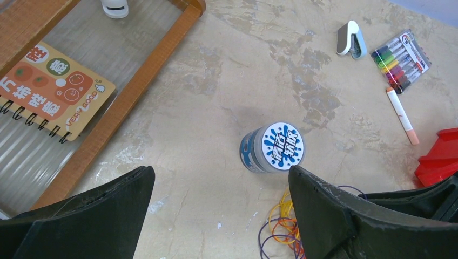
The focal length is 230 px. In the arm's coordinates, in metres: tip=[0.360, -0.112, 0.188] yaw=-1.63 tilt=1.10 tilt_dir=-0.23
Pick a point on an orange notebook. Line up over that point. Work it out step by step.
Orange notebook: pixel (54, 94)
Where the gripper would land: (184, 179)
Gap right in the picture ≈ -0.149 m
Gap up in the picture ≈ 0.087 m
Picture right, in the arm's axes = (cos(yaw), sin(yaw)) = (cos(-1.63), sin(-1.63)) = (-0.059, -0.998)
Picture up, in the arm's axes = (-sin(yaw), cos(yaw)) = (0.998, -0.059)
Move = gap right × picture right + gap up × picture up = -0.149 × (-0.059, -0.998) + 0.087 × (0.998, -0.059) = (0.096, 0.144) m
Target = tip + move = (0.360, -0.112) + (0.096, 0.144) = (0.456, 0.032) m
Distance to move = √(0.096² + 0.144²) = 0.173 m
Lined up already (within 0.02 m)? 0.173 ≥ 0.02, so no
